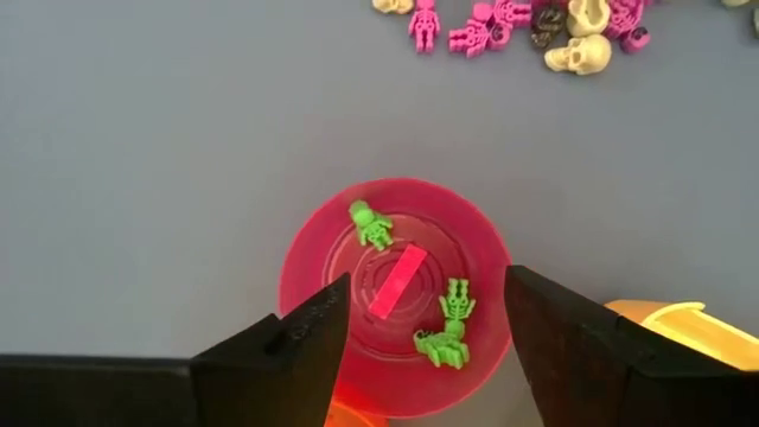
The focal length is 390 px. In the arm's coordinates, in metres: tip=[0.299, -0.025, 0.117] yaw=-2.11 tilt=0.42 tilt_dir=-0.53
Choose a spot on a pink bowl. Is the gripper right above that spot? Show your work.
Pink bowl: pixel (397, 295)
Spot straight below the gripper: (402, 263)
Error right in the picture ≈ -0.003 m
Error up in the picture ≈ -0.019 m
Picture right, in the arm's axes = (cos(yaw), sin(yaw)) = (cos(-2.11), sin(-2.11)) = (-0.513, -0.858)
Picture up, in the arm's axes = (-sin(yaw), cos(yaw)) = (0.858, -0.513)
Move = error right × picture right + error up × picture up = -0.003 × (-0.513, -0.858) + (-0.019) × (0.858, -0.513) = (-0.015, 0.012) m
Target = tip + move = (0.299, -0.025) + (-0.015, 0.012) = (0.284, -0.013) m
Length of the move = √((-0.015)² + 0.012²) = 0.019 m
Lined up (within 0.02 m)? 0.019 < 0.02, so yes
